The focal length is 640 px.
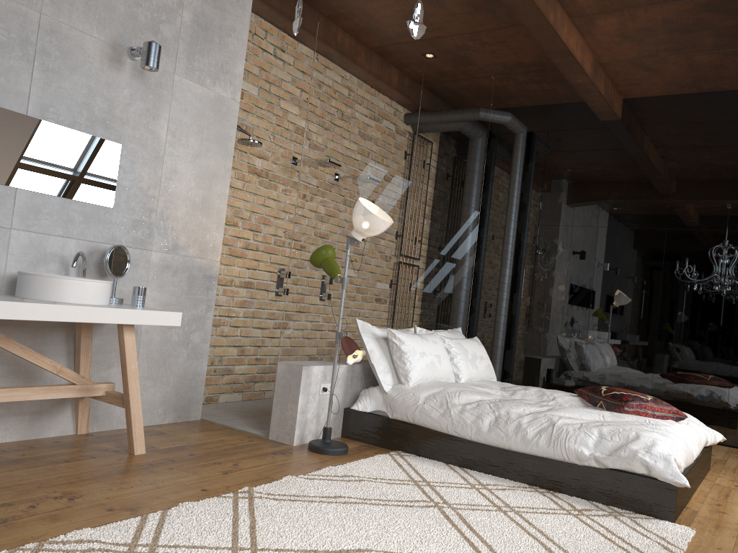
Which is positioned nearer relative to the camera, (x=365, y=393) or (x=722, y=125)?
(x=365, y=393)

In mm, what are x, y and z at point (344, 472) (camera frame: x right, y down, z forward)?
(-129, 1049, 3412)

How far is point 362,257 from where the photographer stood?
479cm

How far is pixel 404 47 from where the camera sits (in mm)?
5077

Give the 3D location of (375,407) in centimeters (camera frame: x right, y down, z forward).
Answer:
(4, 87, 424)

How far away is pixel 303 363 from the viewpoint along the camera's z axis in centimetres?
412

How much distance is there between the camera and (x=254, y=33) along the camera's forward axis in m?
5.16

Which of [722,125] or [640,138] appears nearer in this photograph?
[722,125]

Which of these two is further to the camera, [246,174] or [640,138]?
[640,138]

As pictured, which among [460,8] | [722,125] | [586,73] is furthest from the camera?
[722,125]

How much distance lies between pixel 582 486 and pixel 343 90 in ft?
9.68

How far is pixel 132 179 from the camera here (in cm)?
383

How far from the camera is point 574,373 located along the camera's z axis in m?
6.70

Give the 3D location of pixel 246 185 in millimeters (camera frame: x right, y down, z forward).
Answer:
(-1002, -743, 5212)

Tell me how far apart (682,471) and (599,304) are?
3.29m

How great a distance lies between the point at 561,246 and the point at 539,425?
11.8 ft

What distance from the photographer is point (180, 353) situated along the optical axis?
4228 mm

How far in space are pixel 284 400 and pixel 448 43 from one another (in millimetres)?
3523

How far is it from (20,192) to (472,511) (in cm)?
277

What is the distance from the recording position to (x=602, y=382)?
21.4 feet

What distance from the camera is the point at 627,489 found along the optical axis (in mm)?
3350

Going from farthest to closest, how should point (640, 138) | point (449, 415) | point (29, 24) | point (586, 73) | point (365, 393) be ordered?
point (640, 138)
point (586, 73)
point (365, 393)
point (449, 415)
point (29, 24)

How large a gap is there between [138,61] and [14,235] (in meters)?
1.27
